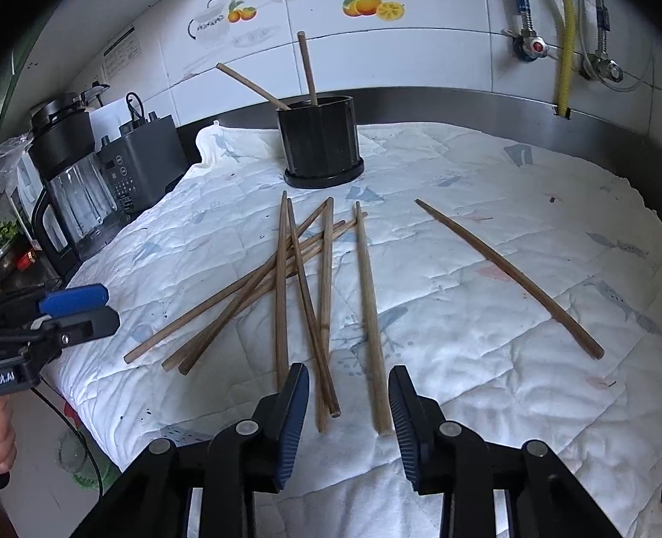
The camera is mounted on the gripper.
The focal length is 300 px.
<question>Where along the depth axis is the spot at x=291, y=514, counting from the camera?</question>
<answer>0.102 m</answer>
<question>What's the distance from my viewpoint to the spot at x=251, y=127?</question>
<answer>0.519 m</answer>
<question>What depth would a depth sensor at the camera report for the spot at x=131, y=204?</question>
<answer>0.478 m</answer>
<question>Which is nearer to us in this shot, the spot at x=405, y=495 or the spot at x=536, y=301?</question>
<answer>The spot at x=405, y=495</answer>
